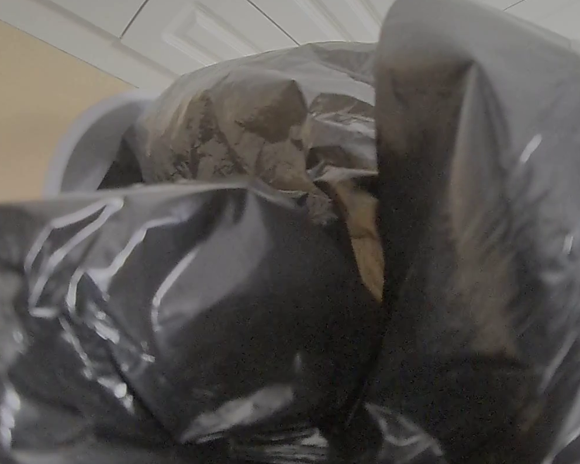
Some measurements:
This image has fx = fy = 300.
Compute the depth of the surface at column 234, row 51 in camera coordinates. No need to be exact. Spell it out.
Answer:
Forty-four centimetres.
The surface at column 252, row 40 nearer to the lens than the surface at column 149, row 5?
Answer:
No.
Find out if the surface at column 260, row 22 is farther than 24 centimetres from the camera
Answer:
Yes.
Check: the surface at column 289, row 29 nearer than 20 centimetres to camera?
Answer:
No.
